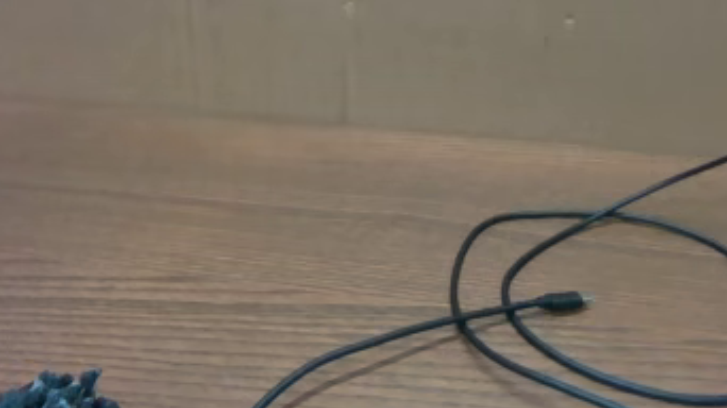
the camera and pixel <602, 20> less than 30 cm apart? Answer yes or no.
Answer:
no
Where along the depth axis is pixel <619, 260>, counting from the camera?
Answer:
44.9 cm
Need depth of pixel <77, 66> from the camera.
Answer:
69.4 cm
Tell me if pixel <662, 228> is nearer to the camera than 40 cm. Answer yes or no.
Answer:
no
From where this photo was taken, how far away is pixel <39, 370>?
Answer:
37.7 cm
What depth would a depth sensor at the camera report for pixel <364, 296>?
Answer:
42.2 cm
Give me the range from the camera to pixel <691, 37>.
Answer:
54.4 cm
